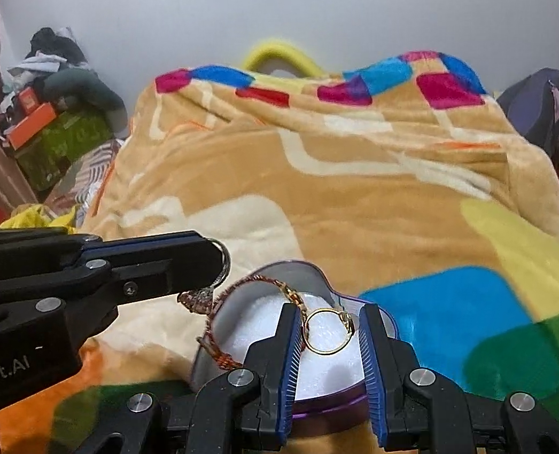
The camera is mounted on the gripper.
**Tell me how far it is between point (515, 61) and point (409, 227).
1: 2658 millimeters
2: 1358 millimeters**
2

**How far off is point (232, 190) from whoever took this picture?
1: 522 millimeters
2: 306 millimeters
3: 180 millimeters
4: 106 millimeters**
2

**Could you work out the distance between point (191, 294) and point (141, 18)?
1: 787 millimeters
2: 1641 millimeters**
2

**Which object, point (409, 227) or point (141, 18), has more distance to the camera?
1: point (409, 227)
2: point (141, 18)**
2

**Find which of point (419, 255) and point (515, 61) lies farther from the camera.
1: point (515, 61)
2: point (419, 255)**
1

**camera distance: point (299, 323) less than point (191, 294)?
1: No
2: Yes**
2

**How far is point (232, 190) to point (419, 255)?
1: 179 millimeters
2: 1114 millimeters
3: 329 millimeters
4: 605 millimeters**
1

